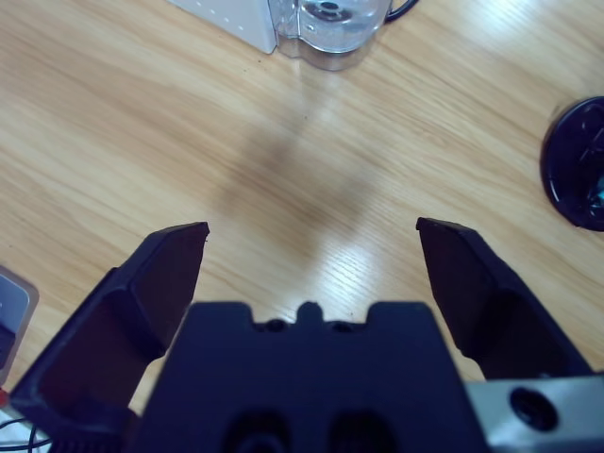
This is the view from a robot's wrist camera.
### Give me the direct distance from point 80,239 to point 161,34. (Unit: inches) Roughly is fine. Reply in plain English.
A straight line from point 80,239 to point 161,34 would be 7 inches long.

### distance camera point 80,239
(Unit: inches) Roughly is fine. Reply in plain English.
The depth of point 80,239 is 9 inches.

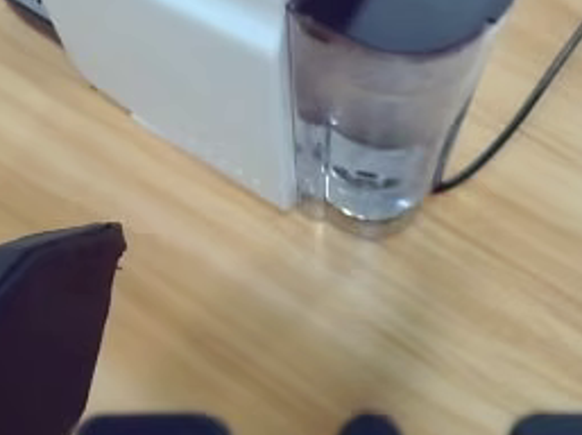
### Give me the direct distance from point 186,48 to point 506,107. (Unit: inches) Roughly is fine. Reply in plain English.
A straight line from point 186,48 to point 506,107 would be 9 inches long.

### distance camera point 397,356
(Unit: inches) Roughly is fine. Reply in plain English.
The depth of point 397,356 is 15 inches.

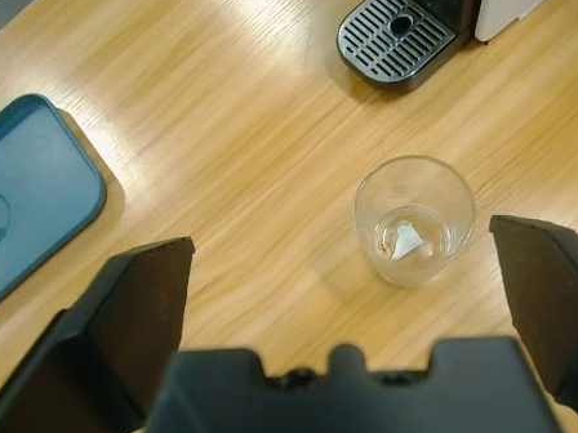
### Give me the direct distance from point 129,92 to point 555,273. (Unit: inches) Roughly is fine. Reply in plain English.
A straight line from point 129,92 to point 555,273 would be 17 inches long.

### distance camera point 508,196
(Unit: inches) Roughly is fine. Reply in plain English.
The depth of point 508,196 is 11 inches.

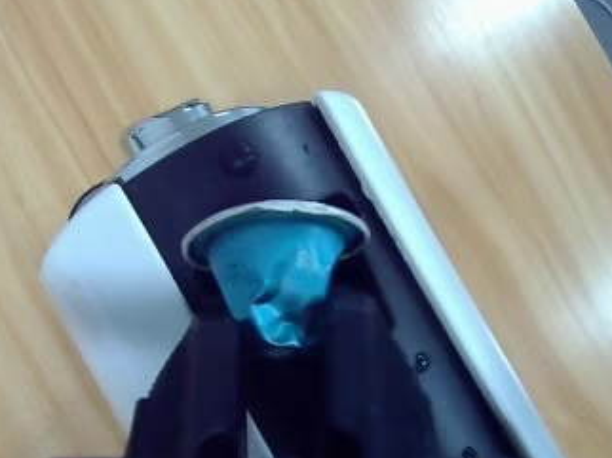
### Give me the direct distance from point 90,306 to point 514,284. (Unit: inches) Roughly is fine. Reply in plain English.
A straight line from point 90,306 to point 514,284 would be 13 inches long.

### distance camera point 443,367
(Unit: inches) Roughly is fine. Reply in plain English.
The depth of point 443,367 is 5 inches.

